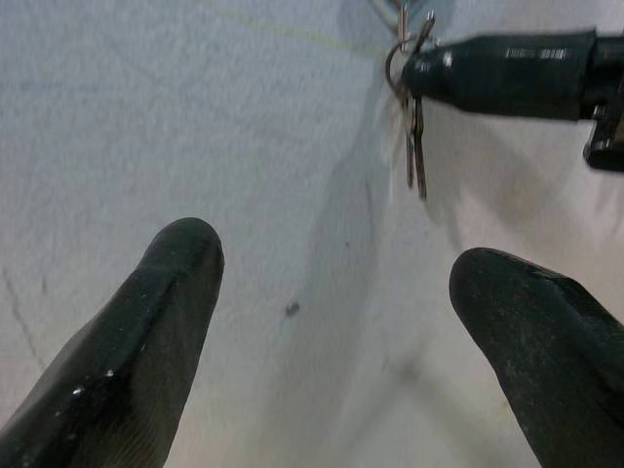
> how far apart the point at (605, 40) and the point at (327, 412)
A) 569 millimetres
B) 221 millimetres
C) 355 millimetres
B
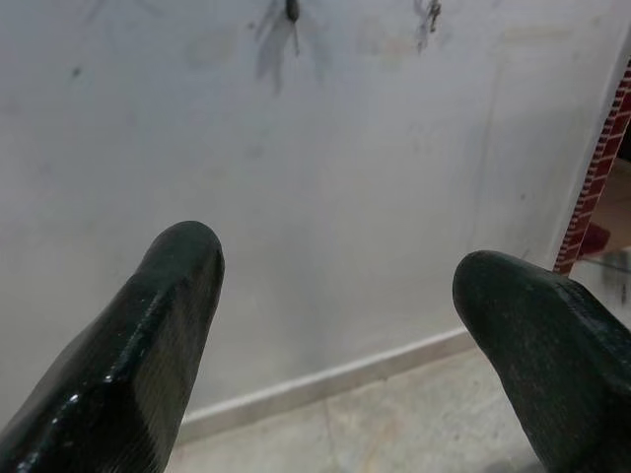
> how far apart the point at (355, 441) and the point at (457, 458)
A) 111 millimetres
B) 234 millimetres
B
